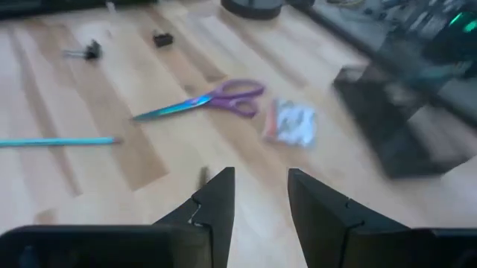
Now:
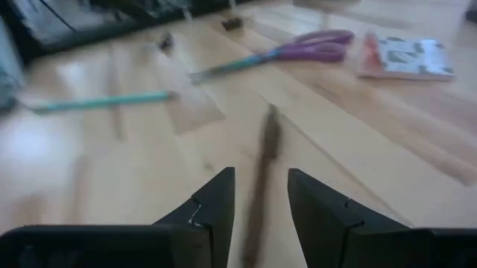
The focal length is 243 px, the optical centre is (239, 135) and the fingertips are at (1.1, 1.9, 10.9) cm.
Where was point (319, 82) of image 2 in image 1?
[237, 140]
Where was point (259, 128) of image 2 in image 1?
[197, 184]
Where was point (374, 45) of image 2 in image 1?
[275, 112]
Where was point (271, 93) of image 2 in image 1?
[202, 147]
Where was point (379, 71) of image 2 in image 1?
[275, 139]
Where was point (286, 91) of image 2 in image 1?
[213, 147]
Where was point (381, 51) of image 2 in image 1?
[279, 119]
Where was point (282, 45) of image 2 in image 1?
[211, 91]
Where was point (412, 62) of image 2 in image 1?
[296, 130]
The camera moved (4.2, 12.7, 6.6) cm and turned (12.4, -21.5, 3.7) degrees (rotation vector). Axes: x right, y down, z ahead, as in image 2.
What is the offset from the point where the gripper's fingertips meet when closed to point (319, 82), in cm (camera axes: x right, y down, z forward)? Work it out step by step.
Same point in image 1: (237, 140)
Lens distortion: small
Corrected for the turn = (237, 140) rotated by (-12.4, 21.5, -3.7) degrees = (336, 194)
Shift in y = 194 - 82 = 112 px
Pixels from centre = 194 - 135 = 59 px
Depth = (focal length * move down - pixels from centre * move ahead) / shift = (243 * 12.7 - 59 * 6.6) / 112 = (3086.1 - 389.4) / 112 = 2696.7 / 112 = 24.1 cm
Right of the camera = (x - centre x) * depth / focal length = (319 - 239) * 24.1 / 243 = 7.9 cm
Down from the camera = (y - centre y) * depth / focal length = (82 - 135) * 24.1 / 243 = -5.3 cm
Offset = (right, down, depth) - fingertips = (7.9, -5.3, 24.1) - (1.1, 1.9, 10.9) = (6.8, -7.2, 13.2) cm
Would closing now pinch that exact spot? no
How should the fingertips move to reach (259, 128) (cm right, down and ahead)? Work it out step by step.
Same point in image 1: (197, 184)
Lens distortion: small
Corrected for the turn = (197, 184) rotated by (-12.4, 21.5, -3.7) degrees = (295, 243)
Shift in y = 243 - 128 = 115 px
Pixels from centre = 243 - 135 = 108 px
Depth = (focal length * move down - pixels from centre * move ahead) / shift = (243 * 12.7 - 108 * 6.6) / 115 = (3086.1 - 712.8) / 115 = 2373.3 / 115 = 20.6 cm
Right of the camera = (x - centre x) * depth / focal length = (259 - 239) * 20.6 / 243 = 1.7 cm
Down from the camera = (y - centre y) * depth / focal length = (128 - 135) * 20.6 / 243 = -0.6 cm
Offset = (right, down, depth) - fingertips = (1.7, -0.6, 20.6) - (1.1, 1.9, 10.9) = (0.6, -2.5, 9.7) cm
Would closing now pinch that exact spot? no
